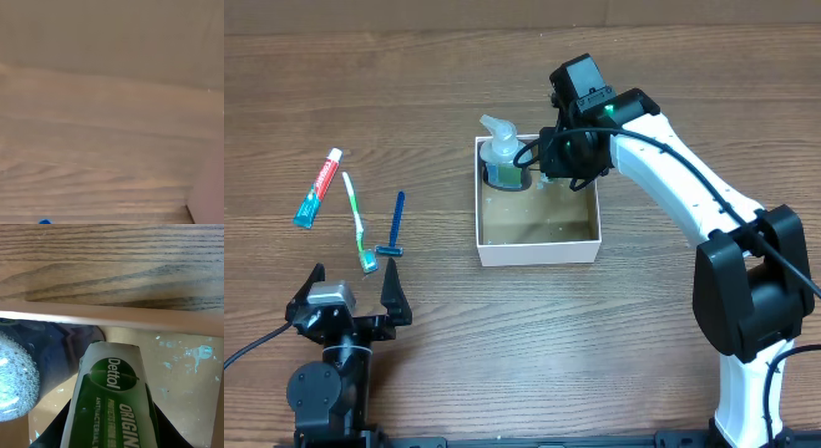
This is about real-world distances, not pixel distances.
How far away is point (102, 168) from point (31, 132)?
0.10 meters

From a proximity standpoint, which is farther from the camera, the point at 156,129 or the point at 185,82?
the point at 185,82

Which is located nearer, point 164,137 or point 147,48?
point 164,137

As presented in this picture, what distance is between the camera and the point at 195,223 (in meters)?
0.37

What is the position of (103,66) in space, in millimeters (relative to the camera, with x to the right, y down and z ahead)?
(-15, -71, 625)

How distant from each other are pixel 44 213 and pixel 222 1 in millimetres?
414

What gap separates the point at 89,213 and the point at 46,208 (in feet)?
0.12

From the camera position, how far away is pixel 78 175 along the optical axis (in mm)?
397

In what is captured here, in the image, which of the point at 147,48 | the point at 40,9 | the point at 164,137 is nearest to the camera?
the point at 164,137

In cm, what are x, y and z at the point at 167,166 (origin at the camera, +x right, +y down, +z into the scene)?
(5.7, 5.9, 44.5)

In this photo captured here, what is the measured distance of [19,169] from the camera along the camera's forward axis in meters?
0.38

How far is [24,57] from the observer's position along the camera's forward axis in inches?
23.67

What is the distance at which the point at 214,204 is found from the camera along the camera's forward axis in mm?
338

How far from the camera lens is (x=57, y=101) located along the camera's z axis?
0.52 metres

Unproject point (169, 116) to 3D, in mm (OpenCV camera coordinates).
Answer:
(74, 6, 552)

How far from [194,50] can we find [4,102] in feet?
0.99

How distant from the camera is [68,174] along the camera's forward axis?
1.297ft

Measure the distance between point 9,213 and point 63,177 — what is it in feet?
0.25

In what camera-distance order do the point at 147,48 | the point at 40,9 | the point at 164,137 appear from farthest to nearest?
1. the point at 147,48
2. the point at 40,9
3. the point at 164,137

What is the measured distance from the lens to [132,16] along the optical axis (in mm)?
590

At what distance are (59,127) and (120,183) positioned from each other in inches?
4.40

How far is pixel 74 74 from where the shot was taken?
0.61 m

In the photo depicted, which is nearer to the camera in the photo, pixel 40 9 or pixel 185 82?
pixel 40 9
